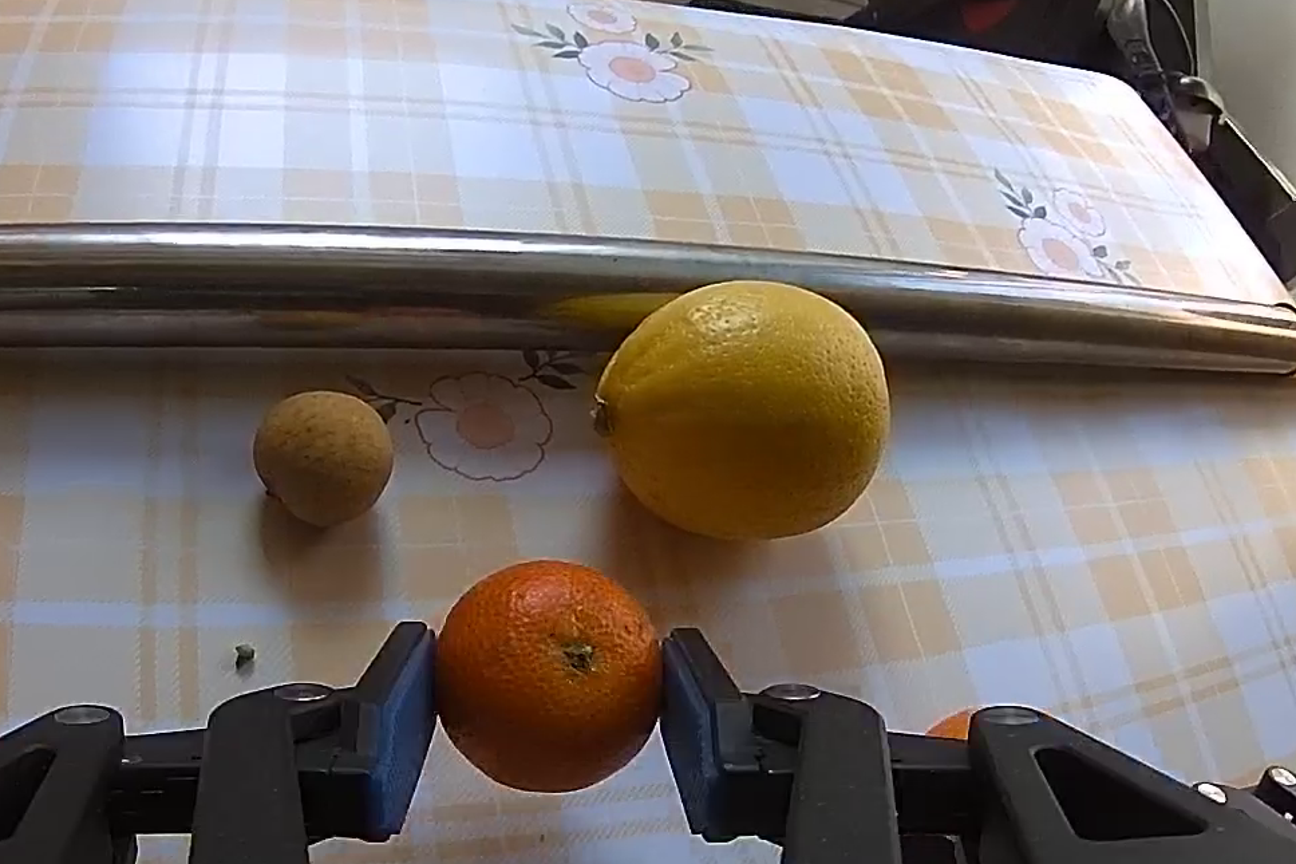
If the small orange near (553, 673) and the long steel tube swapped places, which one would move leftward in the picture, the small orange near (553, 673) or the long steel tube?
A: the small orange B: the long steel tube
A
If the image is covered over from the top downward, is the small orange near (553, 673) hidden before the small brown round fruit near (326, 456)?
A: no B: yes
A
If the long steel tube swapped spots with whatever lies at the centre of the frame, would the long steel tube head right or left?
A: left B: right
B
If they were exactly equal in size, which would fill more of the frame: the long steel tube or the small orange near (553, 673)?
A: the long steel tube B: the small orange
B
Printing this photo line by line beginning at the top, would the small brown round fruit near (326, 456) start printing later than the small orange near (553, 673)?
A: no B: yes
A
Suppose the small brown round fruit near (326, 456) gets towed away from the small orange near (553, 673). Which side of the small brown round fruit near (326, 456) is at the front, left or right?
A: left B: right
A
